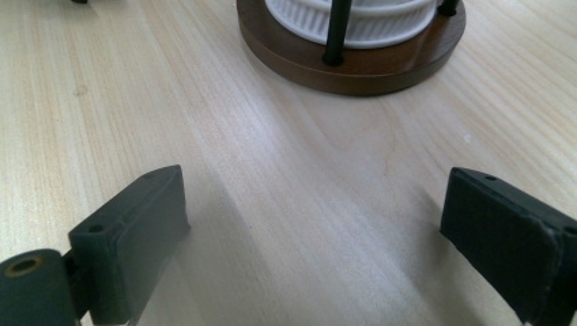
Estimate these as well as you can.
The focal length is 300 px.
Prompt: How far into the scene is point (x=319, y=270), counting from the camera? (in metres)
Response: 0.091

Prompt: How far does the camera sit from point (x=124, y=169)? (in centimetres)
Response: 10.7

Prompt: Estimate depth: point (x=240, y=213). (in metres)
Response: 0.100

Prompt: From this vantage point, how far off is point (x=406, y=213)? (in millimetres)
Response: 100

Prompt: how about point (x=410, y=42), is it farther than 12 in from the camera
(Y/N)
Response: N

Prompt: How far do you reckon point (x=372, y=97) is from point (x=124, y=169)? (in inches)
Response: 4.0

